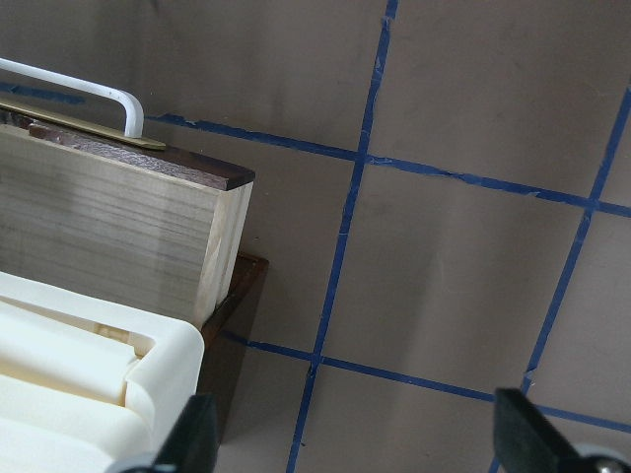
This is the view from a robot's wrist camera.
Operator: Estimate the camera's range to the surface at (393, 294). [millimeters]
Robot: Roughly 508 millimeters.
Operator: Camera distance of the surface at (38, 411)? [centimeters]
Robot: The camera is 22.8 centimeters from the surface at (38, 411).
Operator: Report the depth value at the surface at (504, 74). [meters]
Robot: It's 0.440 meters away.
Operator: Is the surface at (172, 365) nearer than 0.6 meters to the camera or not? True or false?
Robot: True
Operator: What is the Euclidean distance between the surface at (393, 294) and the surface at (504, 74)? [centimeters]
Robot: Somewhere around 25.1 centimeters.
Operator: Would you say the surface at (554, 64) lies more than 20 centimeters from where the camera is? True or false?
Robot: True
